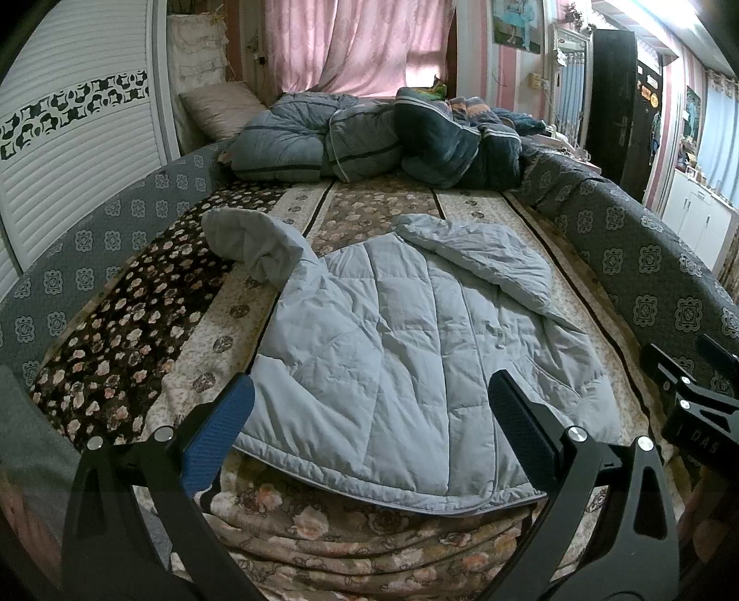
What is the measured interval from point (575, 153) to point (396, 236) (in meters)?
1.56

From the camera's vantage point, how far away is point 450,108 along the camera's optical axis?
1.29 meters

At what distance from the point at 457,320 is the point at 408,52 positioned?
81.75 inches

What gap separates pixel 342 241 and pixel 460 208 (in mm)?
455

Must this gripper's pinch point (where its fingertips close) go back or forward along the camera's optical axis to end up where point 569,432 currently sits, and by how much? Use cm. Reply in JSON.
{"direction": "back", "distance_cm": 6.6}

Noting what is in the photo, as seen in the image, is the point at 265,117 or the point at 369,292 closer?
the point at 369,292

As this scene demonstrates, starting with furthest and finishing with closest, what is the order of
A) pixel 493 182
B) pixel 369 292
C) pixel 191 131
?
pixel 191 131 > pixel 493 182 > pixel 369 292

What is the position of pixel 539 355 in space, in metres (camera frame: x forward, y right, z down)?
(0.431, 0.296, 0.104)

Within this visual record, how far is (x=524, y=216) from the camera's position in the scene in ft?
2.88

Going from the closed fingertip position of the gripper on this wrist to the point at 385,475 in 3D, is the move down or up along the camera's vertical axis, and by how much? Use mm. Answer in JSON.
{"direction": "down", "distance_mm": 162}

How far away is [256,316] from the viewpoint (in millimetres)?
555

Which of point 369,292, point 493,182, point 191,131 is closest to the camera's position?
point 369,292

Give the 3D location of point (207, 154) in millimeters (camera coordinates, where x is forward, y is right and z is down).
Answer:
(1130, -817, -710)

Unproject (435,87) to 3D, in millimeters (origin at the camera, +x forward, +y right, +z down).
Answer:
(1675, 489, -1566)

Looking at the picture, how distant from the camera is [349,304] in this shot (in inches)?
19.25

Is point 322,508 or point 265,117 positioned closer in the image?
point 322,508

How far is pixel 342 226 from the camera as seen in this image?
32.86 inches

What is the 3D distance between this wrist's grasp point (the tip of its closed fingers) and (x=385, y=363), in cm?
27.9

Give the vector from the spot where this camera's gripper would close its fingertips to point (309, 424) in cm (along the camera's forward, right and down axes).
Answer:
(17.2, -7.0, 11.3)

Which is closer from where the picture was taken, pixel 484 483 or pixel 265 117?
pixel 484 483

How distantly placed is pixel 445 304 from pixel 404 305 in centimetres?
7.6

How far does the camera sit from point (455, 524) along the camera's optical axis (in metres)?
0.25

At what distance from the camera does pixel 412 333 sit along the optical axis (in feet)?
1.49

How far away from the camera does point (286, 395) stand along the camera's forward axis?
1.082 feet

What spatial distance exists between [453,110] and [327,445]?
1639 mm

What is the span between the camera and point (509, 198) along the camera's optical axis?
3.321 ft

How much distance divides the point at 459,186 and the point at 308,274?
34.22 inches
